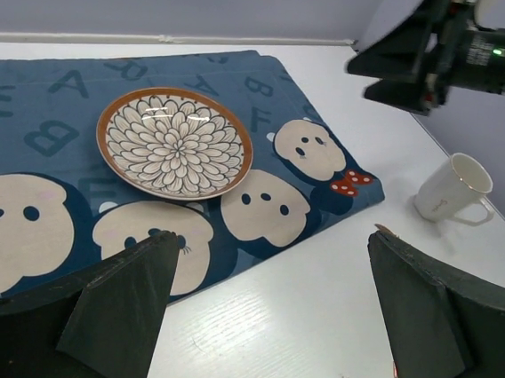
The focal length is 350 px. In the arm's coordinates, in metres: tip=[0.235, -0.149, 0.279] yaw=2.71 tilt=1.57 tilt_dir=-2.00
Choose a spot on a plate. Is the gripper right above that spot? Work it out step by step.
Plate: at (171, 141)
Spot straight below the gripper: (184, 370)
Gap right in the picture ≈ -0.073 m
Gap up in the picture ≈ 0.292 m
Picture right, in the arm's axes = (cos(yaw), sin(yaw)) = (cos(2.71), sin(2.71)) = (-0.908, 0.418)
Picture up, in the arm's axes = (-sin(yaw), cos(yaw)) = (-0.418, -0.908)
Move = gap right · picture right + gap up · picture up = -0.073 · (-0.908, 0.418) + 0.292 · (-0.418, -0.908) = (-0.056, -0.296) m
Goal = tip + move = (0.235, -0.149) + (-0.056, -0.296) = (0.179, -0.445) m
Distance to move = √((-0.056)² + (-0.296)²) = 0.301 m
Lined up (within 0.02 m)? 0.301 ≥ 0.02, so no
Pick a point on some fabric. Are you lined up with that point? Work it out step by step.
Fabric: at (69, 213)
Spot straight below the gripper: (184, 370)
Gap right in the picture ≈ -0.156 m
Gap up in the picture ≈ 0.150 m
Picture right, in the arm's axes = (cos(yaw), sin(yaw)) = (cos(2.71), sin(2.71)) = (-0.908, 0.418)
Picture up, in the arm's axes = (-sin(yaw), cos(yaw)) = (-0.418, -0.908)
Move = gap right · picture right + gap up · picture up = -0.156 · (-0.908, 0.418) + 0.150 · (-0.418, -0.908) = (0.079, -0.201) m
Goal = tip + move = (0.235, -0.149) + (0.079, -0.201) = (0.314, -0.350) m
Distance to move = √(0.079² + (-0.201)²) = 0.216 m
Lined up (within 0.02 m)? 0.216 ≥ 0.02, so no
